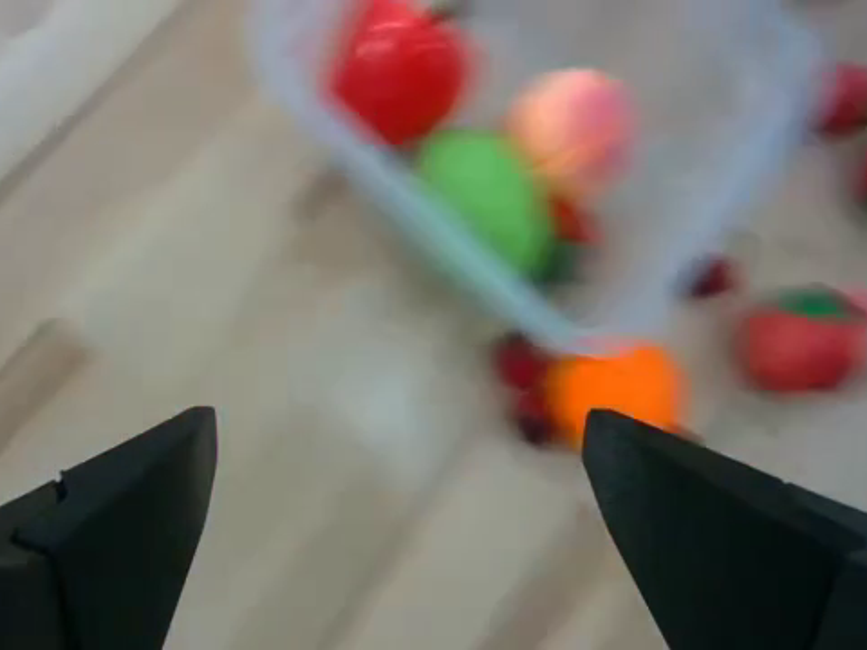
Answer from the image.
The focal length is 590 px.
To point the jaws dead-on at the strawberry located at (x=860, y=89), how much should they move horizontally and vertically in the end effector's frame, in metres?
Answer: It needs 0.239 meters right and 0.070 meters up.
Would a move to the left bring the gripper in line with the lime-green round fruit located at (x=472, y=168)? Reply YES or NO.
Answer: NO
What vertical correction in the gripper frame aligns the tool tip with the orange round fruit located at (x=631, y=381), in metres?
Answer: It's 0.043 meters down.
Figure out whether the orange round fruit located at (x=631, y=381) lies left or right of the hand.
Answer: Right, as far as I can tell.
